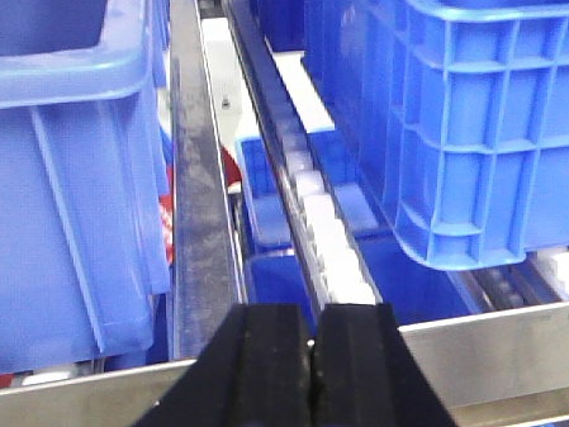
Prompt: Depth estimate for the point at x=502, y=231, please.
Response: 15.2 in

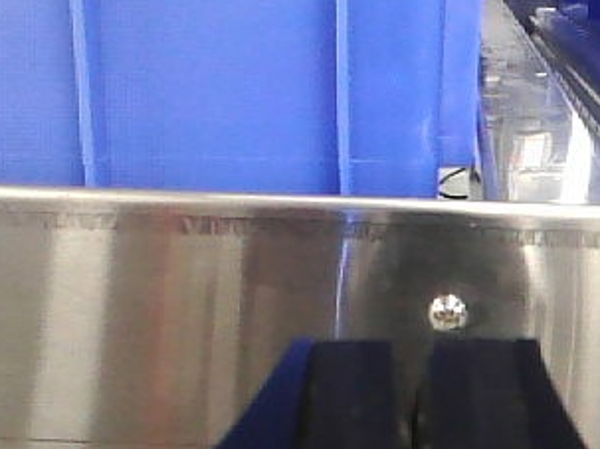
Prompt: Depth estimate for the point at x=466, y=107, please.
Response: 10.8 in

